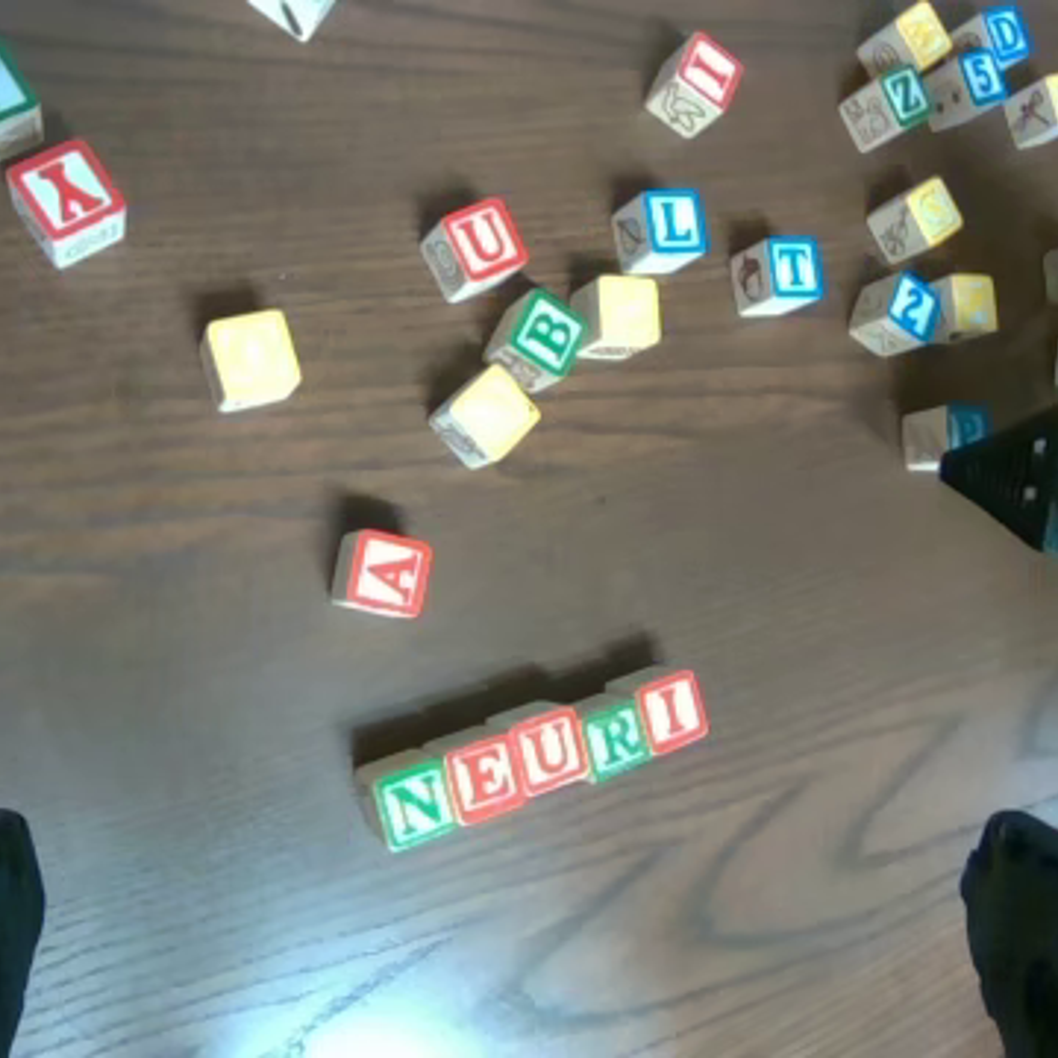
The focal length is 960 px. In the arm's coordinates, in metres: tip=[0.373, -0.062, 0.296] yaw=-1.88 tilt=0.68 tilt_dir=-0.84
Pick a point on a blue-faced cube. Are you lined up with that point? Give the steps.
Blue-faced cube: pixel (659, 230)
Going straight down, the gripper lands at: (192, 698)
Error right in the picture ≈ 0.191 m
Error up in the picture ≈ 0.211 m
Picture right, in the arm's axes = (cos(yaw), sin(yaw)) = (cos(-1.88), sin(-1.88)) = (-0.304, -0.953)
Picture up, in the arm's axes = (-sin(yaw), cos(yaw)) = (0.953, -0.304)
Move = error right · picture right + error up · picture up = 0.191 · (-0.304, -0.953) + 0.211 · (0.953, -0.304) = (0.143, -0.246) m
Target = tip + move = (0.373, -0.062) + (0.143, -0.246) = (0.516, -0.308) m
Length of the move = √(0.143² + (-0.246)²) = 0.285 m
Lined up (within 0.02 m)? 0.285 ≥ 0.02, so no
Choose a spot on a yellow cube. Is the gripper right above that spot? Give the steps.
Yellow cube: pixel (248, 357)
Going straight down, the gripper lands at: (192, 698)
Error right in the picture ≈ 0.011 m
Error up in the picture ≈ 0.130 m
Picture right, in the arm's axes = (cos(yaw), sin(yaw)) = (cos(-1.88), sin(-1.88)) = (-0.304, -0.953)
Picture up, in the arm's axes = (-sin(yaw), cos(yaw)) = (0.953, -0.304)
Move = error right · picture right + error up · picture up = 0.011 · (-0.304, -0.953) + 0.130 · (0.953, -0.304) = (0.121, -0.050) m
Target = tip + move = (0.373, -0.062) + (0.121, -0.050) = (0.494, -0.112) m
Length of the move = √(0.121² + (-0.050)²) = 0.131 m
Lined up (within 0.02 m)? 0.131 ≥ 0.02, so no
